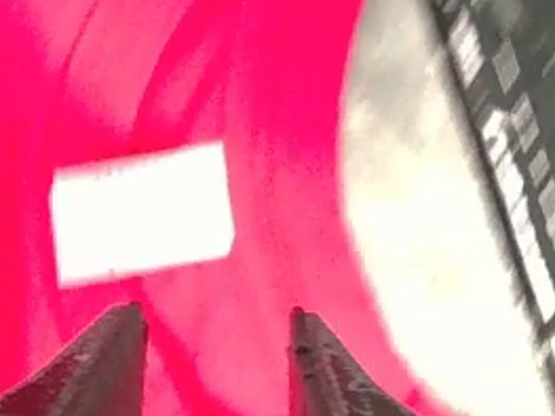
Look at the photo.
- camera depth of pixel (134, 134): 22 centimeters
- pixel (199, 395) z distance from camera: 23 centimeters
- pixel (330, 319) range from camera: 23 centimeters
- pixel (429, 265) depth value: 23 centimeters
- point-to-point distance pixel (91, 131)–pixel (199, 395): 7 centimeters
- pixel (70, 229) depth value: 22 centimeters
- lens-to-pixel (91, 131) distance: 22 centimeters
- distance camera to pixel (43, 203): 22 centimeters
